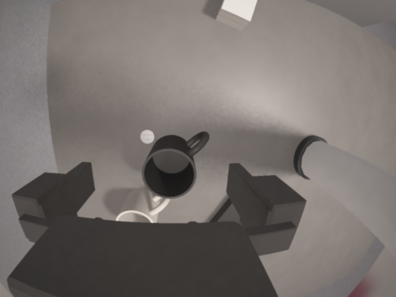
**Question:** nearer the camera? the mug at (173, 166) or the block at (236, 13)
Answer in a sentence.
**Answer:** Between the mug at (173, 166) and the block at (236, 13), the one more in the foreground is the block.

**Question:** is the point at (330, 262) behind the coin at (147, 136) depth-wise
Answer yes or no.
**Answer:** Yes.

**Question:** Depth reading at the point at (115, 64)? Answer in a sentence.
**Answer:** The point at (115, 64) lies at roughly 26.6 centimetres from the camera.

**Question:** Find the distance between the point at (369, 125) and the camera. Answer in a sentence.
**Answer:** The picture puts the point at (369, 125) at a depth of 34.8 centimetres.

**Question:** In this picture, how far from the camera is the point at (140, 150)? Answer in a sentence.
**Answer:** The depth of the point at (140, 150) is 31.0 centimetres.

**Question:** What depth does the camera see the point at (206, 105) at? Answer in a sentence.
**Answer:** In camera coordinates, the point at (206, 105) has a depth of 30.0 centimetres.

